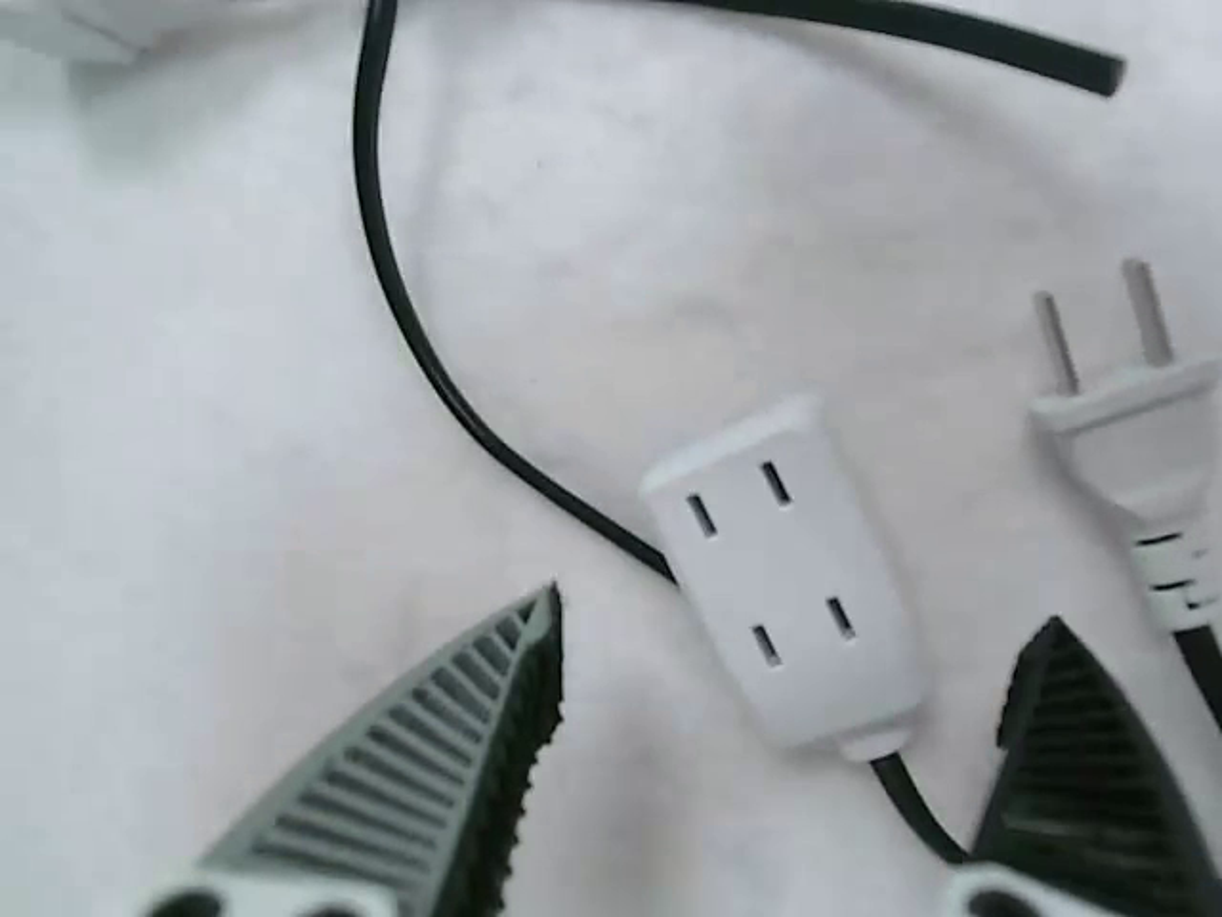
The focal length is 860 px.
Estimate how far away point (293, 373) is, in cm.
16.4
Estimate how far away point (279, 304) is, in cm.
16.2
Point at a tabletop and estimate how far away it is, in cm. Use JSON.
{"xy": [228, 384], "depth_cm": 16.7}
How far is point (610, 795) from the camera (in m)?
0.16
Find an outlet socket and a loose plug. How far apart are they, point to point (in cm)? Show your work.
Outlet socket: at (781, 564), depth ~ 12.9 cm
Loose plug: at (1129, 432), depth ~ 12.2 cm
Offset across the image ~ 5.1 cm
Depth offset = 12.9 - 12.2 = 0.7 cm
Distance = sqrt(offset across the image**2 + depth offset**2) = sqrt(5.1**2 + 0.7**2) = 5.1 cm
